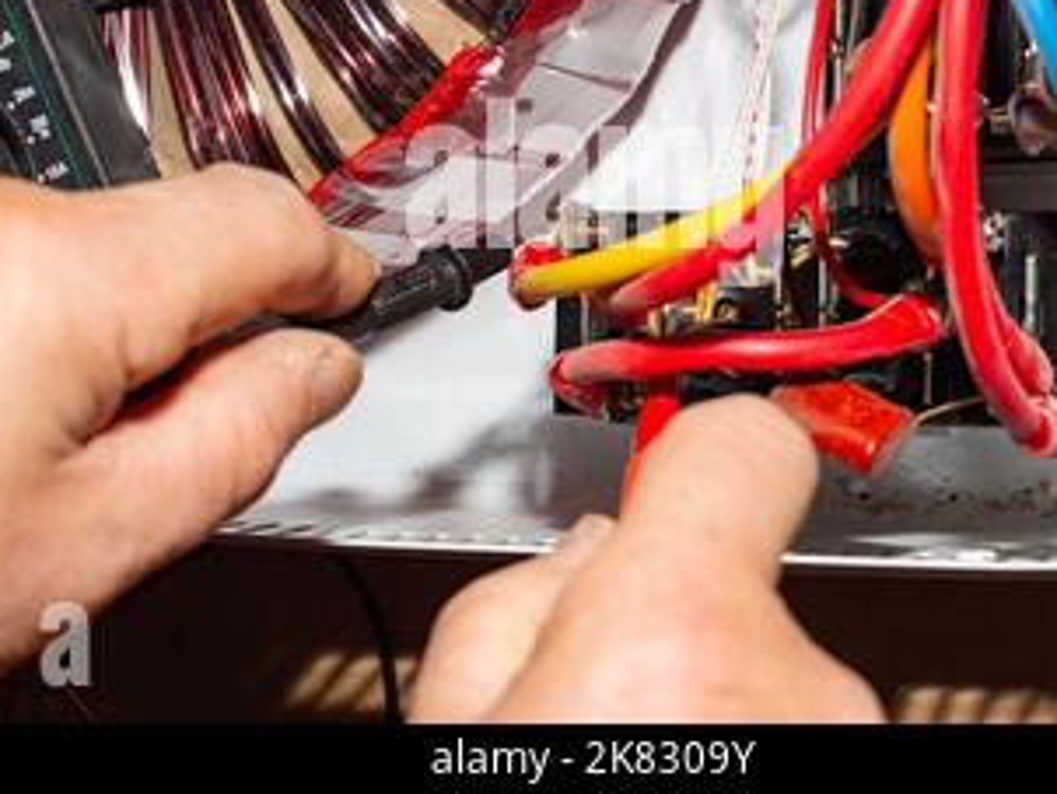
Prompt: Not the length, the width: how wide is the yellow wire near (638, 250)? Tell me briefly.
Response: Edge to edge, the yellow wire near (638, 250) spans 5 millimetres.

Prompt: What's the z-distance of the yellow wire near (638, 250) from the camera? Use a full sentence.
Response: In this image, the depth of the yellow wire near (638, 250) is roughly 459 millimetres.

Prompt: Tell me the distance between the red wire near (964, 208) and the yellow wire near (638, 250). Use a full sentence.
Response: The segment joining the red wire near (964, 208) and the yellow wire near (638, 250) has a length of 53 millimetres.

